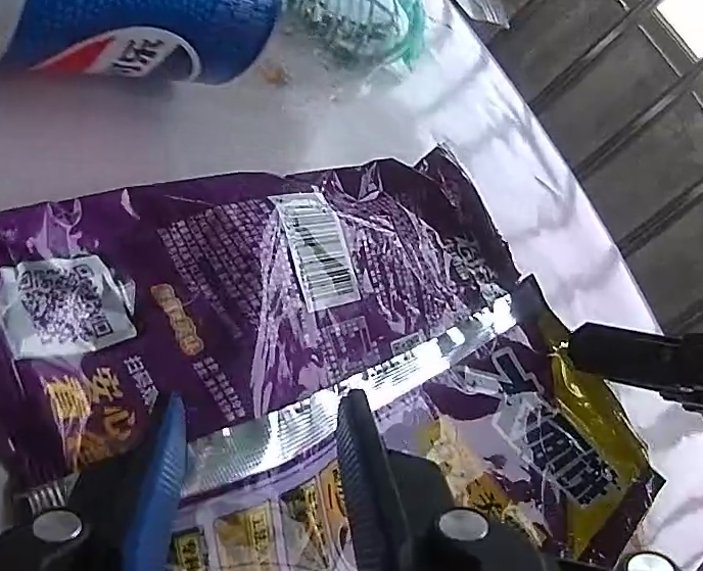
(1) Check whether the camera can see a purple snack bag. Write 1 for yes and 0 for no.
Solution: 1
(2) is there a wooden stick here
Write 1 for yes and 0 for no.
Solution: 0
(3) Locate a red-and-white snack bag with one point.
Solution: can't see any red-and-white snack bag
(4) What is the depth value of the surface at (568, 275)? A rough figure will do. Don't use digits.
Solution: thirty-three centimetres
